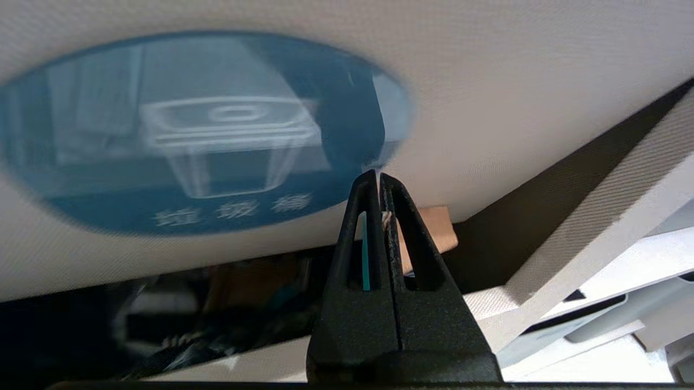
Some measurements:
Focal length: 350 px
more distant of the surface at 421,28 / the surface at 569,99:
The surface at 569,99.
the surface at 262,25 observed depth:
75 mm.
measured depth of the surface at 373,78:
95 mm.
